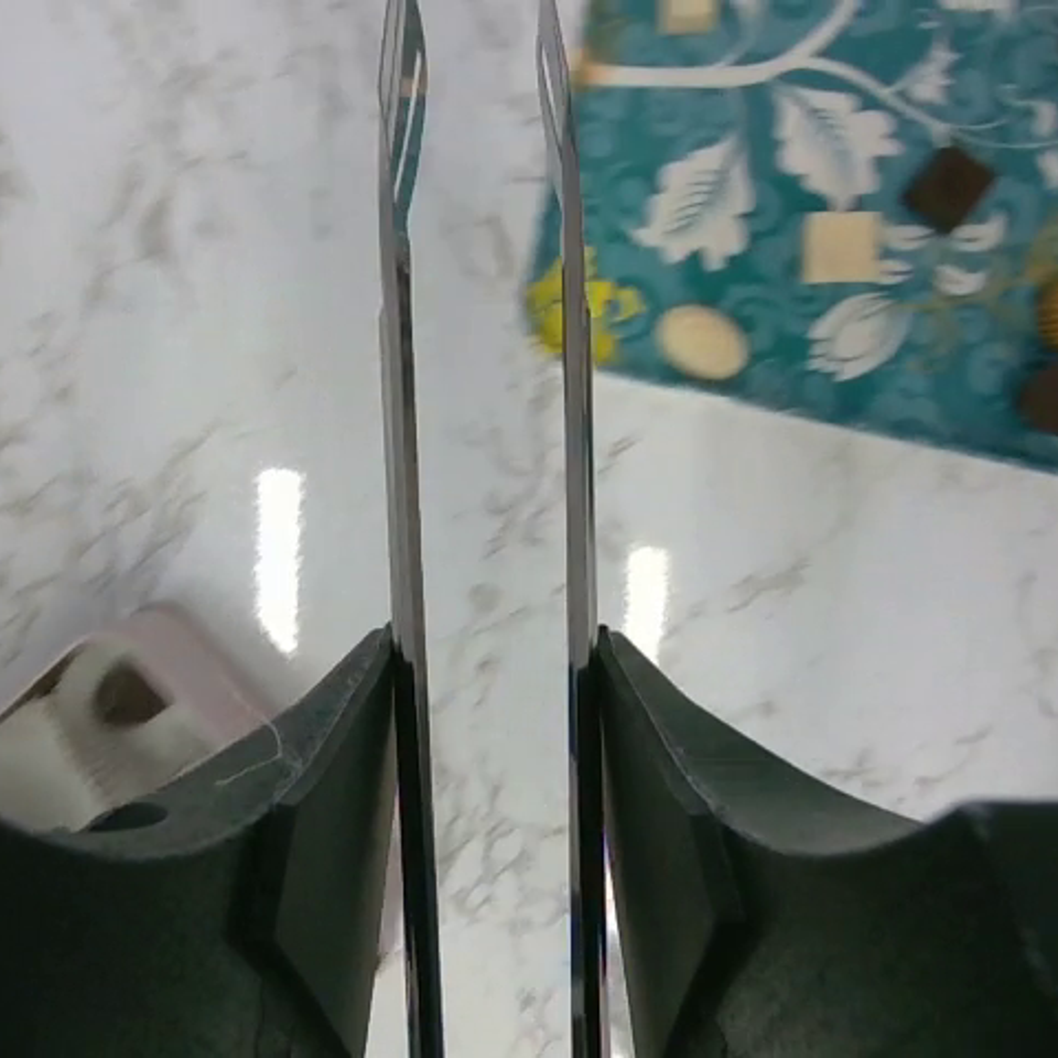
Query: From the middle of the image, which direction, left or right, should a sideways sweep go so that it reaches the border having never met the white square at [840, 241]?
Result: left
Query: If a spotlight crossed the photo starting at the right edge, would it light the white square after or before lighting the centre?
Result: before
